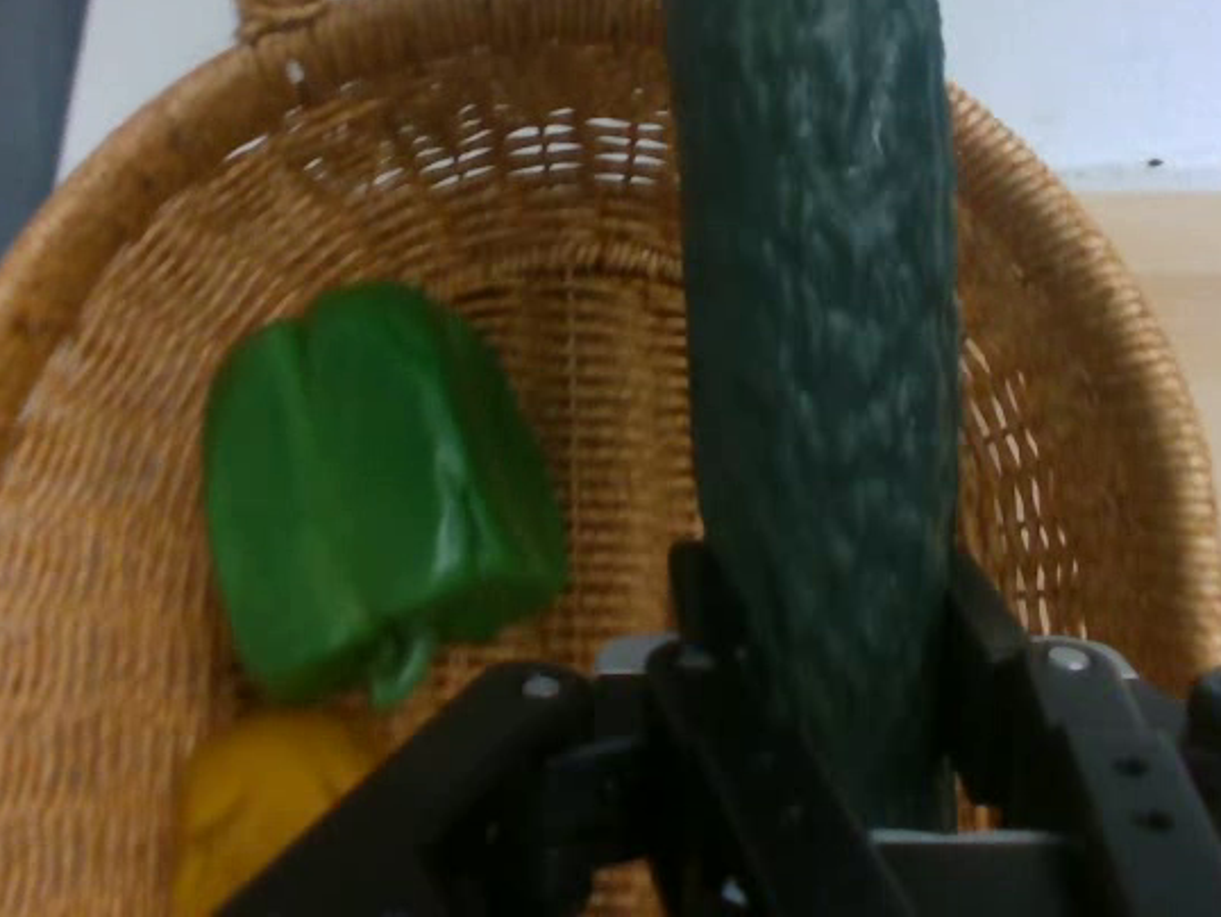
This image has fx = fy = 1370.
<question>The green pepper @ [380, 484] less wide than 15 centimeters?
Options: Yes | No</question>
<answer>Yes</answer>
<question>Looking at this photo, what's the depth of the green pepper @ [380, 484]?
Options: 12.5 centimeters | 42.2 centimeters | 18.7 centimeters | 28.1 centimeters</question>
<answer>28.1 centimeters</answer>
